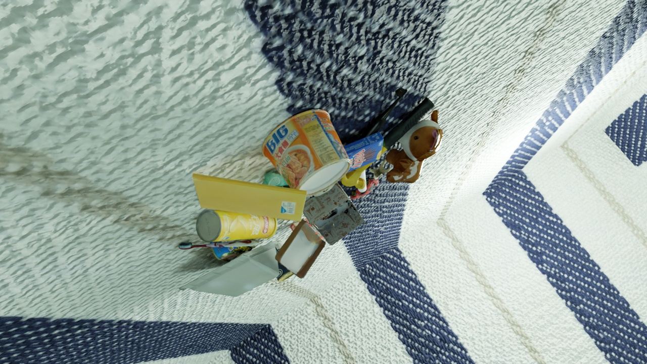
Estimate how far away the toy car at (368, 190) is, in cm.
144.4
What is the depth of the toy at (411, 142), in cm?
121.8
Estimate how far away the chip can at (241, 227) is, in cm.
106.1
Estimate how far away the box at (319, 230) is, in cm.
130.1
